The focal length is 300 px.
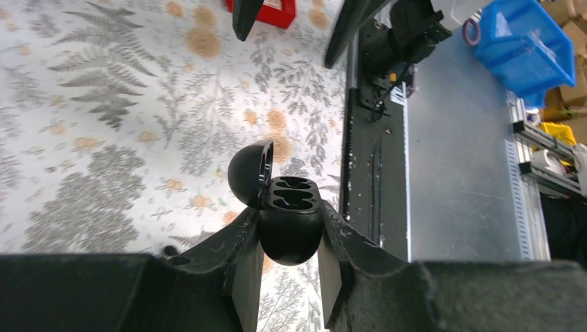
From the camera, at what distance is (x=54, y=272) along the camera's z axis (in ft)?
0.110

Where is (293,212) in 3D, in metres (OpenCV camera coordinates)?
(0.000, 0.015, 0.101)

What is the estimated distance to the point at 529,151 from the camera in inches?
29.95

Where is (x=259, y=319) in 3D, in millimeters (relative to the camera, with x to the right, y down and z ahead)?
(-42, 175, 345)

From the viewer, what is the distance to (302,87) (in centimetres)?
45.8

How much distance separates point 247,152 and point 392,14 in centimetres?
44.2

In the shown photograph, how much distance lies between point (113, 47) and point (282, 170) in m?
0.249

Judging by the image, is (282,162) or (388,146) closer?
(282,162)

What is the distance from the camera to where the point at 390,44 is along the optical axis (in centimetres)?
47.9

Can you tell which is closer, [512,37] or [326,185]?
[326,185]

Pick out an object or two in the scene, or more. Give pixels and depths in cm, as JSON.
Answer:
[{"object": "charging case", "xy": [291, 225], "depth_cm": 10.1}]

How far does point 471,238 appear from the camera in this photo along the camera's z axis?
1.843 ft

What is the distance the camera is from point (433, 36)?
0.419 meters

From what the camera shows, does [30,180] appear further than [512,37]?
No

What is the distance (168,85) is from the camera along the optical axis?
1.186 ft

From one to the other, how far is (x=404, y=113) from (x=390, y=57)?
115 mm

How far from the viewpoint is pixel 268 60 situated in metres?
0.441

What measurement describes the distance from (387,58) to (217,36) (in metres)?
0.273
